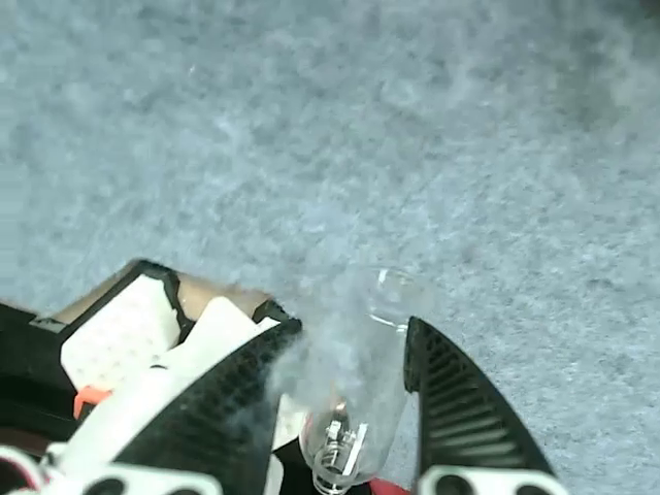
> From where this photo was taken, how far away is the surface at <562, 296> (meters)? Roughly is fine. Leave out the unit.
0.38
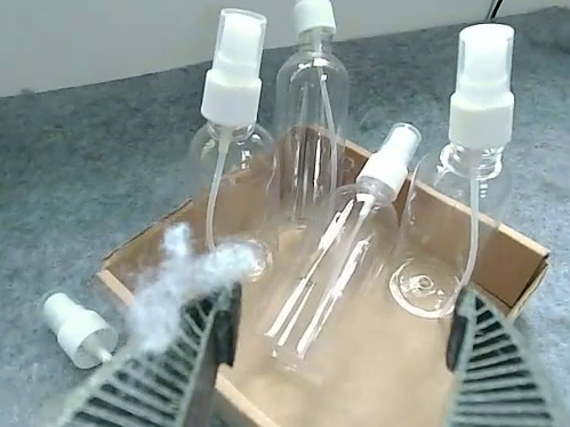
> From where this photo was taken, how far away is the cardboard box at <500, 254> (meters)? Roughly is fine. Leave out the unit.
0.26
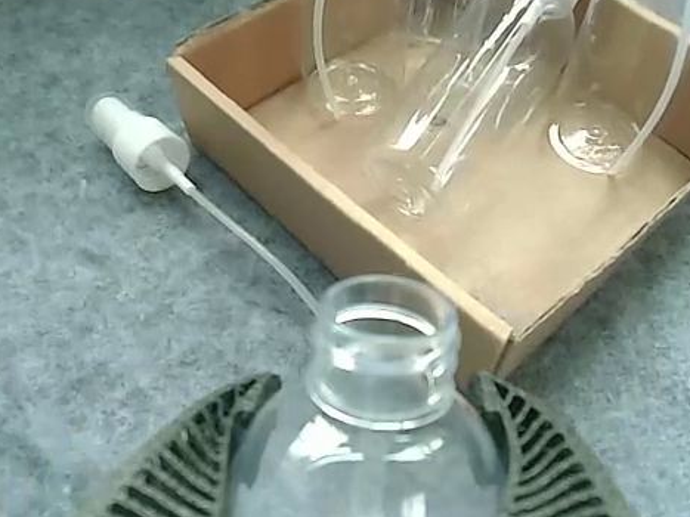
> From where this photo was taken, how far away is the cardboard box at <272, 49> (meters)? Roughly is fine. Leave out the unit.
0.27
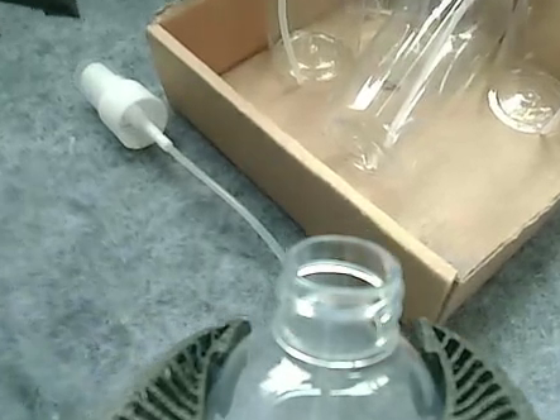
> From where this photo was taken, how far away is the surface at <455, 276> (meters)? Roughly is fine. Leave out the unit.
0.16
